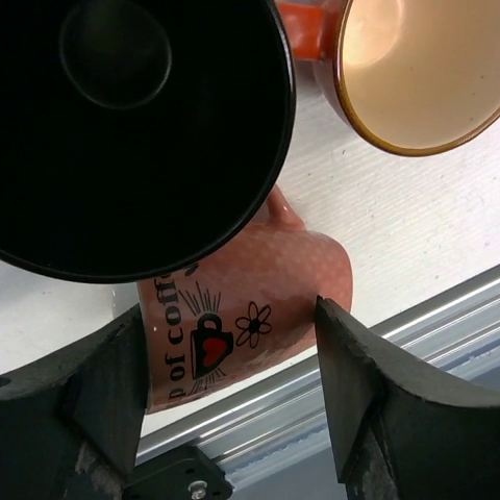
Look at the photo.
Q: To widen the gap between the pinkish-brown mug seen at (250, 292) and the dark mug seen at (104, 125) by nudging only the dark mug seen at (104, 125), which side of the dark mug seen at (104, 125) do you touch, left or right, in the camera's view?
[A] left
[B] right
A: B
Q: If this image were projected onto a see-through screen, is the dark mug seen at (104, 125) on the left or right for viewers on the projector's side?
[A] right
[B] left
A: B
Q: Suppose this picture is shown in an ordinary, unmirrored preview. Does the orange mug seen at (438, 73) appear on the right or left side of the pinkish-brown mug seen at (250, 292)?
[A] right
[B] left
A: A
